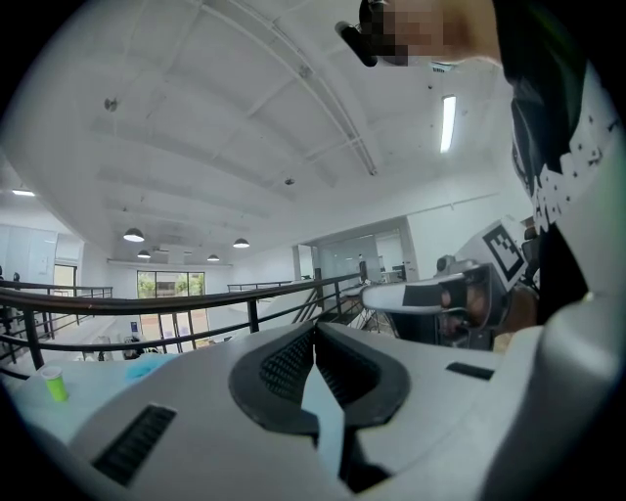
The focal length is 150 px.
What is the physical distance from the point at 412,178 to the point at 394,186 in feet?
1.58

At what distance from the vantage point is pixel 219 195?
4.16 m

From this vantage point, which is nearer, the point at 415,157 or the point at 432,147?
the point at 432,147

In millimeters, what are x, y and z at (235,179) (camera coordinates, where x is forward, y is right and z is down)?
(3646, -2130, -1959)

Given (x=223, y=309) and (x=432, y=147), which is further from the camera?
(x=223, y=309)

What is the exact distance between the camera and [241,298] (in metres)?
0.95

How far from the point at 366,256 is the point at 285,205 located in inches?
143.20

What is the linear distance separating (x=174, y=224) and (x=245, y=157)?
4.35 meters

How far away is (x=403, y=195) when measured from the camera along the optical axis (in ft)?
10.40

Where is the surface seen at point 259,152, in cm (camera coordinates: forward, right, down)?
(291.0, -117.9, -221.5)

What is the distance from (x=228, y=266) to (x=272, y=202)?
4.30 m

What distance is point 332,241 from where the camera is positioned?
6.08 m

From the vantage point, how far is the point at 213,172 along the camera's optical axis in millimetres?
3195

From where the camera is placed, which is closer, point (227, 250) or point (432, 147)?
point (432, 147)

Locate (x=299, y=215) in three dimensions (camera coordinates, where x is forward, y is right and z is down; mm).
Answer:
(5003, -413, -1170)

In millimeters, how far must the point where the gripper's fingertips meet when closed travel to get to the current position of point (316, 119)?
3206

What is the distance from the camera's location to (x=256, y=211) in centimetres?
547.7

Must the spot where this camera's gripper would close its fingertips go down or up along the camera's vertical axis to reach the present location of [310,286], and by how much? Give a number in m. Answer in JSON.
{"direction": "down", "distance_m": 0.372}

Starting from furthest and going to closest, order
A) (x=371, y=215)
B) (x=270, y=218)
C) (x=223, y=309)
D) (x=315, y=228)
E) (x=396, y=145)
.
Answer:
(x=223, y=309) → (x=270, y=218) → (x=315, y=228) → (x=371, y=215) → (x=396, y=145)

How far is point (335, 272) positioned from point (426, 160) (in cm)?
495.2

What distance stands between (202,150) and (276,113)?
6.061ft

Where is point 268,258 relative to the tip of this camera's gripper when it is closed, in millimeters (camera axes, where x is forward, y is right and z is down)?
(5790, -1771, 314)

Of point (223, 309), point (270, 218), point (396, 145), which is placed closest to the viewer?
point (396, 145)

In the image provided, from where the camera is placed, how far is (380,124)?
218.0 centimetres

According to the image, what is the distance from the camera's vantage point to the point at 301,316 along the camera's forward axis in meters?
3.62

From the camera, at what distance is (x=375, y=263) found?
5323mm

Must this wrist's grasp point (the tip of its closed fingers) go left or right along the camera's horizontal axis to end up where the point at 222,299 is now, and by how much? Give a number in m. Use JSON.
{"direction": "left", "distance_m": 0.581}
